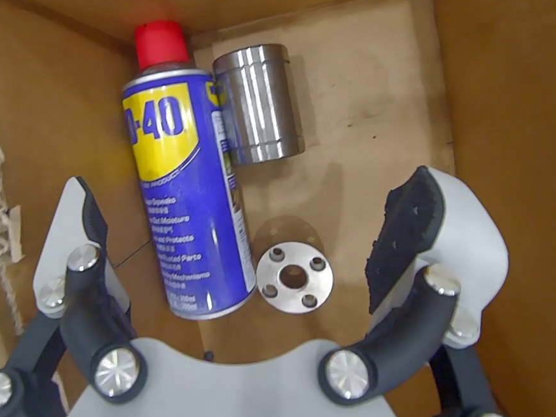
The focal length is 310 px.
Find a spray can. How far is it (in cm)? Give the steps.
Position in the image: (193, 199)
Edges: (152, 22), (218, 316)
Apparent size = sqrt((218 - 152)^2 + (316 - 22)^2) = 301 px
True size: about 19.1 cm
Distance = focal length * true size / apparent size = 310 * 19.1 / 301 = 19.7 cm
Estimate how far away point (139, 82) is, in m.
0.174
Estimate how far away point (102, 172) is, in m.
0.180
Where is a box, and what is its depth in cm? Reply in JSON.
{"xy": [464, 4], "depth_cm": 16.3}
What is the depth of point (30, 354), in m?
0.072
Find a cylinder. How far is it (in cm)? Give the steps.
Position in the image: (263, 129)
Edges: (247, 47), (270, 160)
Apparent size = sqrt((270 - 247)^2 + (160 - 47)^2) = 115 px
True size: about 6.8 cm
Distance = focal length * true size / apparent size = 310 * 6.8 / 115 = 18.3 cm
